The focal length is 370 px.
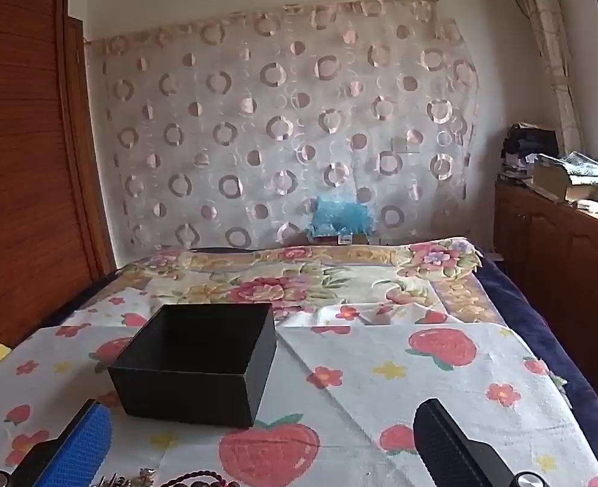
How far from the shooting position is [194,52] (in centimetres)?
197.5

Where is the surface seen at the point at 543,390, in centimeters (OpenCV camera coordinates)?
(24.2, 12.9, 28.3)

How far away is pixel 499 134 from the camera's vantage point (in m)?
1.972

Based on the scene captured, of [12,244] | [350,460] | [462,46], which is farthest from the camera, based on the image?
[462,46]

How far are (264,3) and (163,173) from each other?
1.232m

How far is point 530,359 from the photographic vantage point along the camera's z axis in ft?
1.088

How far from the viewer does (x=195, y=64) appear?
1.996 m

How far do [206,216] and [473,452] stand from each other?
7.441 feet

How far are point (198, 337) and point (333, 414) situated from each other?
177mm

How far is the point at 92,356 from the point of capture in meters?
0.396

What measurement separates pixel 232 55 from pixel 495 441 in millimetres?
2216

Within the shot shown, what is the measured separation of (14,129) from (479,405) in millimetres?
1350

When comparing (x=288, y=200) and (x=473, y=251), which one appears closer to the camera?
(x=473, y=251)

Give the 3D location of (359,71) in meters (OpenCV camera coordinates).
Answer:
(0.360, -0.993, 1.960)

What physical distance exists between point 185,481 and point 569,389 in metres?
0.818

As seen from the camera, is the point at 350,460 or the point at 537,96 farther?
the point at 537,96

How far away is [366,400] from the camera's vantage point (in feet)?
1.000

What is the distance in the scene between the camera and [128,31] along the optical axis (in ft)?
6.402

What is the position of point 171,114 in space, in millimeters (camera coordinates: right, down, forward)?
(-744, -803, 2080)

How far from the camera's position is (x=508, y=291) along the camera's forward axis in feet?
3.537

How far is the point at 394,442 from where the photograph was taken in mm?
253

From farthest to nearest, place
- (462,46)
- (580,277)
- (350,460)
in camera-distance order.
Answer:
1. (462,46)
2. (580,277)
3. (350,460)
